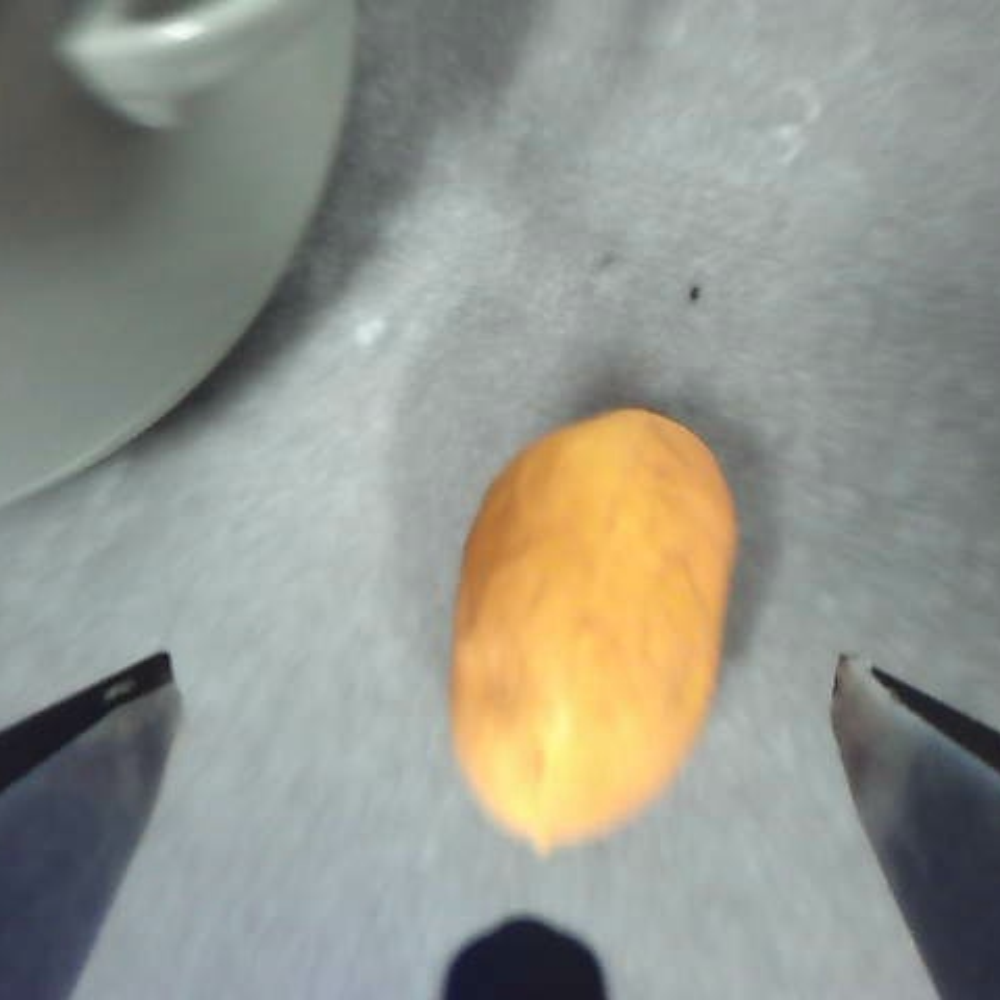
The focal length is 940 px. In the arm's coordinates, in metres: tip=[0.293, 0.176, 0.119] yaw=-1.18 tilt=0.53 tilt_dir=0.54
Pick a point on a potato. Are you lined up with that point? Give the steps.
Potato: at (596, 621)
Where the gripper would land: (527, 669)
Error right in the picture ≈ 0.014 m
Error up in the picture ≈ 0.010 m
Picture right, in the arm's axes = (cos(yaw), sin(yaw)) = (cos(-1.18), sin(-1.18)) = (0.381, -0.925)
Picture up, in the arm's axes = (-sin(yaw), cos(yaw)) = (0.925, 0.381)
Move = error right × picture right + error up × picture up = 0.014 × (0.381, -0.925) + 0.010 × (0.925, 0.381) = (0.015, -0.009) m
Target = tip + move = (0.293, 0.176) + (0.015, -0.009) = (0.308, 0.167) m
Length of the move = √(0.015² + (-0.009)²) = 0.017 m
Lined up (within 0.02 m)? 0.017 < 0.02, so yes
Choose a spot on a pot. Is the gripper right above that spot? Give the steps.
Pot: at (80, 251)
Where the gripper would land: (527, 669)
Error right in the picture ≈ -0.076 m
Error up in the picture ≈ 0.070 m
Picture right, in the arm's axes = (cos(yaw), sin(yaw)) = (cos(-1.18), sin(-1.18)) = (0.381, -0.925)
Picture up, in the arm's axes = (-sin(yaw), cos(yaw)) = (0.925, 0.381)
Move = error right × picture right + error up × picture up = -0.076 × (0.381, -0.925) + 0.070 × (0.925, 0.381) = (0.036, 0.097) m
Target = tip + move = (0.293, 0.176) + (0.036, 0.097) = (0.329, 0.273) m
Length of the move = √(0.036² + 0.097²) = 0.103 m
Lined up (within 0.02 m)? 0.103 ≥ 0.02, so no
